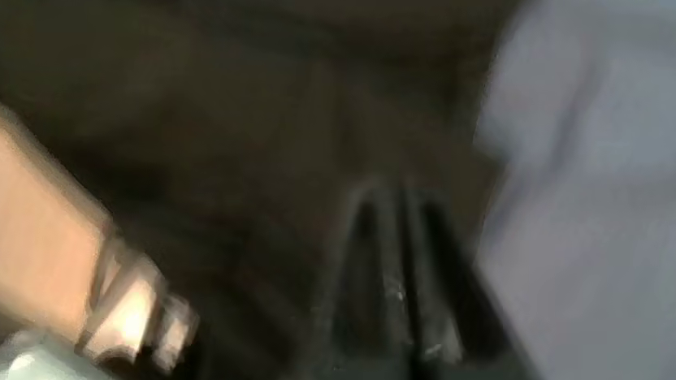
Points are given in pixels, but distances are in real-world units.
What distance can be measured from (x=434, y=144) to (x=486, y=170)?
2.6 cm

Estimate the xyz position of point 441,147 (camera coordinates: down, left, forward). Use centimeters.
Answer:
(-2.0, -4.8, 24.1)

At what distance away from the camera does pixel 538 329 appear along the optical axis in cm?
23.6

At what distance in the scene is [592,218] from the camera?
0.719 ft

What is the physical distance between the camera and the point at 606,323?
0.223 metres

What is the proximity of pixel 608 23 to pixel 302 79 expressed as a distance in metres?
0.142

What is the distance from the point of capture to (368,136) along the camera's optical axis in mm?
254

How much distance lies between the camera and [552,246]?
22.7 cm

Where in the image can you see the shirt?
(232, 65)

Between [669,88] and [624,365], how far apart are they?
11.9cm

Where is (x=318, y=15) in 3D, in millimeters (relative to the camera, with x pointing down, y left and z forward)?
(-87, 10, 263)

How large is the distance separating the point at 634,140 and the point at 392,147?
102 millimetres

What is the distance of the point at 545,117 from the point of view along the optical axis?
0.735 feet

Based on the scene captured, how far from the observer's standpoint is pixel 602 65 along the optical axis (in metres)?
0.213

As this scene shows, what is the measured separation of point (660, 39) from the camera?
0.689 feet
